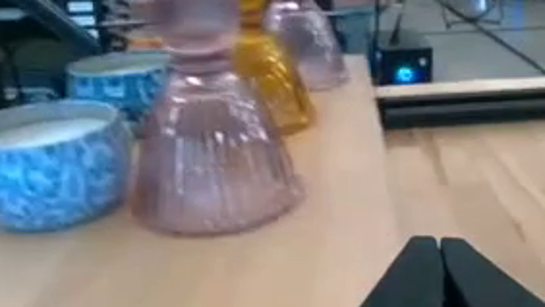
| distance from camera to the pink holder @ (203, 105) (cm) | 24.2 |
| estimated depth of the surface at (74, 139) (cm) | 24.4 |
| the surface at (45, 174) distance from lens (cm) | 24.0 |
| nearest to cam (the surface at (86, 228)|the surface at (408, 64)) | surface at (86, 228) |
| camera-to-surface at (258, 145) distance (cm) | 24.6 |
